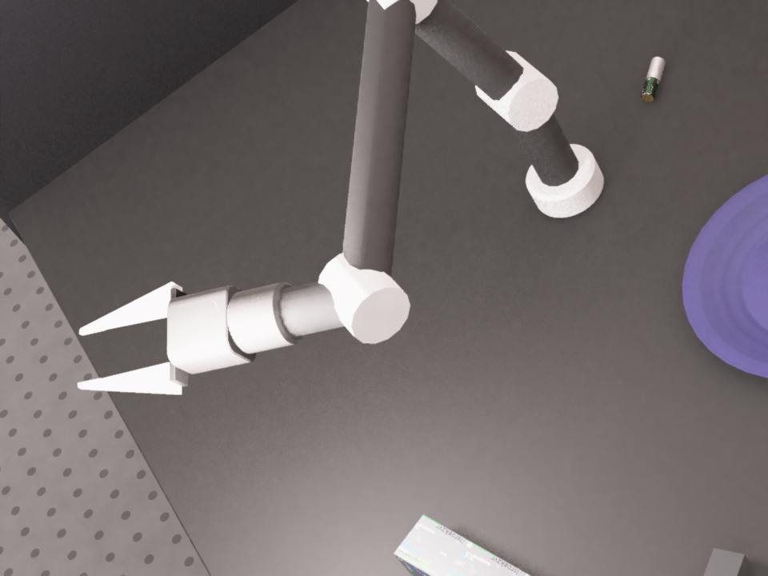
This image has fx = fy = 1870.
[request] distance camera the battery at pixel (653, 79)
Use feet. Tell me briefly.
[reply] 6.3 feet.
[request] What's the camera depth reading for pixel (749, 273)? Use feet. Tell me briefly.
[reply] Depth: 5.7 feet.
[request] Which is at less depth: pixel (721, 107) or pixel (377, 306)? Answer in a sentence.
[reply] That would be pixel (377, 306).
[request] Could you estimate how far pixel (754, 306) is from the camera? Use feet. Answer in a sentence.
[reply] I'd estimate 5.6 feet.
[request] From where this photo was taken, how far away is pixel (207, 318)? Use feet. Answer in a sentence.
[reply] Pixel (207, 318) sits about 5.3 feet away.
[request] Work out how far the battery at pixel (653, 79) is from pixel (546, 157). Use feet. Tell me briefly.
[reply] approx 0.6 feet
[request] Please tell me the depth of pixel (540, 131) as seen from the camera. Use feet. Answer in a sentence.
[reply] It's about 5.9 feet away.
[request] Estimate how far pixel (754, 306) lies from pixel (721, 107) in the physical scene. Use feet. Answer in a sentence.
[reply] I get 0.8 feet.
